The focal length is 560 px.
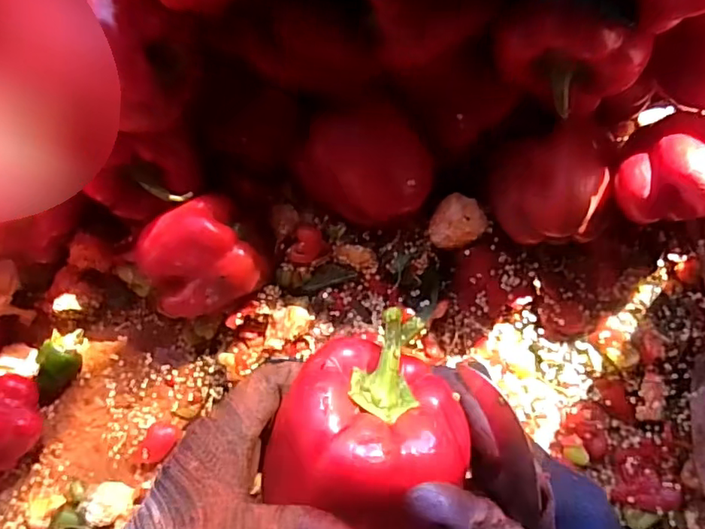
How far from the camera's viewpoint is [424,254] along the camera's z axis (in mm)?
436

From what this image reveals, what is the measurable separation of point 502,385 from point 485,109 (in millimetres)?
215

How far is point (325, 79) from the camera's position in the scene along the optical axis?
39.5 centimetres

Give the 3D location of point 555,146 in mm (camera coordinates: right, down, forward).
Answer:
(138, -80, 379)

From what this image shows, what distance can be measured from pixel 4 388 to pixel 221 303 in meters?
0.20

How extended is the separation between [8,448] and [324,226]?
31.7cm

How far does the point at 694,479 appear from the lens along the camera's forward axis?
0.43m

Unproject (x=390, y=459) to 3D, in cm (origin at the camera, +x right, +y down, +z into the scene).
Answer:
(1.5, 7.7, 22.1)

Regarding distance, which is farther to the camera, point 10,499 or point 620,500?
point 10,499

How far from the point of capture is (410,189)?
16.05 inches

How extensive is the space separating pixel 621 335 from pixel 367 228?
0.21 meters

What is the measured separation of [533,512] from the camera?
0.23 m

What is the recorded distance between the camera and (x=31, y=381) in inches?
18.85

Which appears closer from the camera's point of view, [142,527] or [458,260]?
[142,527]

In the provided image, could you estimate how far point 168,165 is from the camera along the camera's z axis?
0.42 metres

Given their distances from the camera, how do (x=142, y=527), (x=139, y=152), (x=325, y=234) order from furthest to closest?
(x=325, y=234), (x=139, y=152), (x=142, y=527)

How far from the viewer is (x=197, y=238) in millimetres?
410

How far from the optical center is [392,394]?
24.7 cm

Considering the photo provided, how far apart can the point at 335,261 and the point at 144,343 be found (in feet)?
0.63

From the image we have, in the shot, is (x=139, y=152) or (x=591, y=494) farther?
(x=139, y=152)

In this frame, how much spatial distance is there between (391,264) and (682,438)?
265mm

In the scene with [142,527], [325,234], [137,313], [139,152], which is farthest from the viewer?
[137,313]

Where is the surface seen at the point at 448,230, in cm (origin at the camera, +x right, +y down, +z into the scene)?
(7.4, -2.6, 43.0)
